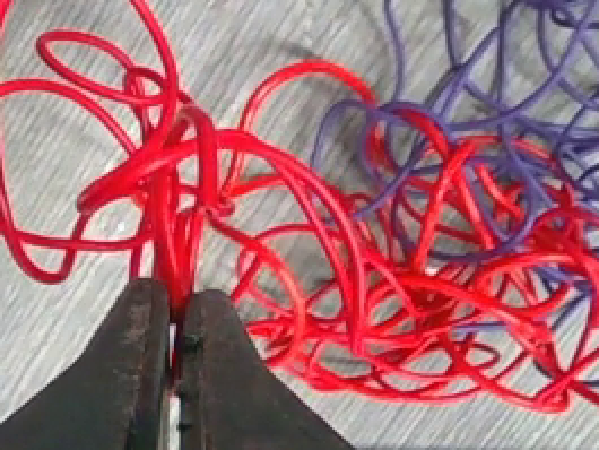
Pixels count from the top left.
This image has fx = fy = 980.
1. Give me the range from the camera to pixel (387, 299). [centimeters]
Looks like 25.2 cm.
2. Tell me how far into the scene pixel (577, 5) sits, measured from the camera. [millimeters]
Its depth is about 247 mm.
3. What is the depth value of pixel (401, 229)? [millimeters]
253 mm, roughly.
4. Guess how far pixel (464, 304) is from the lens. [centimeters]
Looks like 25.3 cm.
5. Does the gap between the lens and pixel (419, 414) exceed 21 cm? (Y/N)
Y
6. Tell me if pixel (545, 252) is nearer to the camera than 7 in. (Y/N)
N
